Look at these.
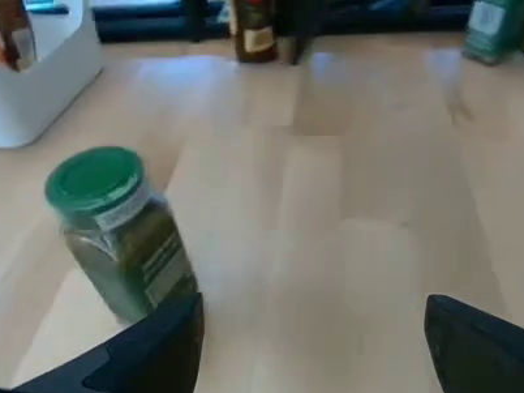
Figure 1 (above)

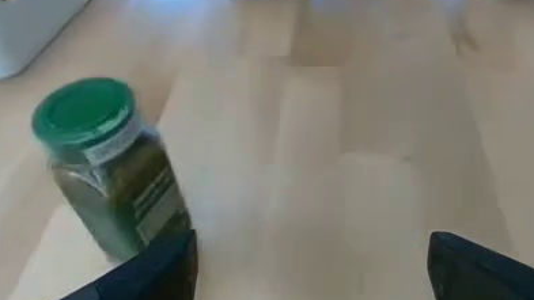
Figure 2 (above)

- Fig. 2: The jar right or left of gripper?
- left
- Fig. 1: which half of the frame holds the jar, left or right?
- left
